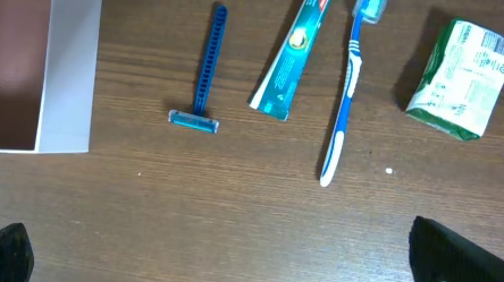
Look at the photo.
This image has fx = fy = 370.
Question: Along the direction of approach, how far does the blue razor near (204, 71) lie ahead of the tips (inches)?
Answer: 9.8

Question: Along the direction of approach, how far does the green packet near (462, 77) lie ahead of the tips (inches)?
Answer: 8.3

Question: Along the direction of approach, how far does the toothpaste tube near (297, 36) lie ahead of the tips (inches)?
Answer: 9.7

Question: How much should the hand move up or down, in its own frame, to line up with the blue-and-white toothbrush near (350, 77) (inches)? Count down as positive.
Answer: 1.4

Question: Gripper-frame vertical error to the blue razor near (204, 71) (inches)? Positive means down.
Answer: 1.5

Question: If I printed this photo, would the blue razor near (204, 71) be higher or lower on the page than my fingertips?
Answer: higher

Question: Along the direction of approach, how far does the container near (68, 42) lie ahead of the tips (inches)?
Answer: 8.3

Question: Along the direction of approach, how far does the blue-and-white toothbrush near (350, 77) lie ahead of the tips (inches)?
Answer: 9.2

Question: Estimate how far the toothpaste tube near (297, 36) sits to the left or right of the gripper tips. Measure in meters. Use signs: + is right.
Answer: 0.077

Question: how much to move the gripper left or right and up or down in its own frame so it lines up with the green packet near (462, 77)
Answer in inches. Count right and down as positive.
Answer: [8.1, 1.1]

